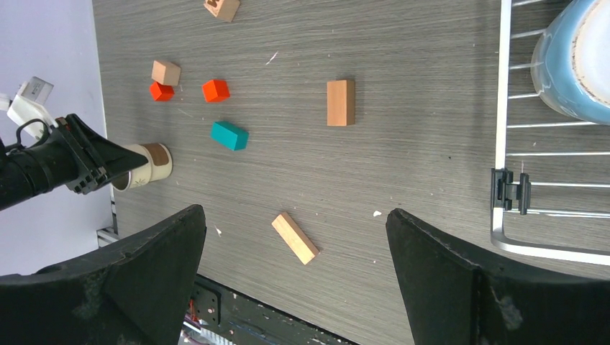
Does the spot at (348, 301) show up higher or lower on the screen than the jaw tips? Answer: lower
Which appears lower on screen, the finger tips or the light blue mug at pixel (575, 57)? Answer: the finger tips
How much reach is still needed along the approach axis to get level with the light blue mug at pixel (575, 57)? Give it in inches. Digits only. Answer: 2.7
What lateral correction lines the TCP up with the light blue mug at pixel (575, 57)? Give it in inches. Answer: right by 5.8
